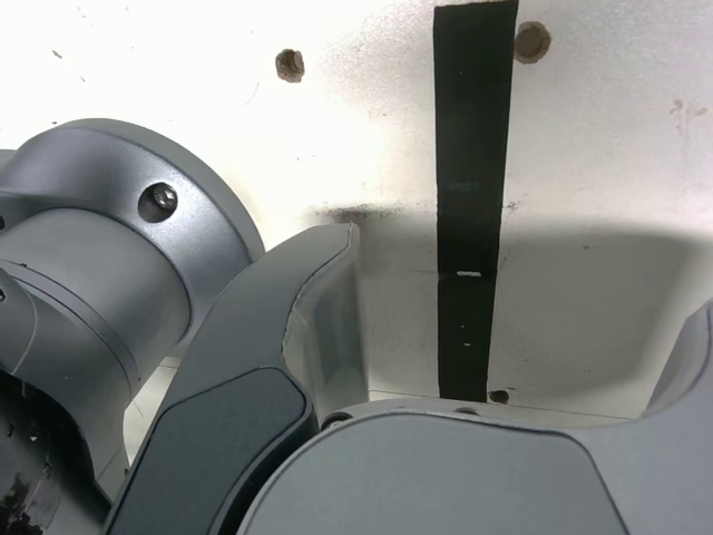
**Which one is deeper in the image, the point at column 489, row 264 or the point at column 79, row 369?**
point at column 489, row 264

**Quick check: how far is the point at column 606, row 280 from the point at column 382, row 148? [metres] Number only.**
0.084

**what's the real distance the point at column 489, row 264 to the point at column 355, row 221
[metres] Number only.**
0.047

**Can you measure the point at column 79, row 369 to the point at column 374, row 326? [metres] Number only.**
0.102

